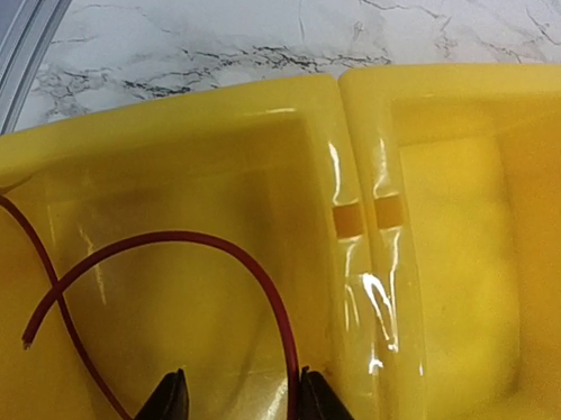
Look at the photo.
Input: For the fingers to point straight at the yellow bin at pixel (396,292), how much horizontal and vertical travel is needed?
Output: The offset is 1.4 in to the right and 1.3 in up.
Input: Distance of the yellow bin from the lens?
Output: Depth: 3.1 in.
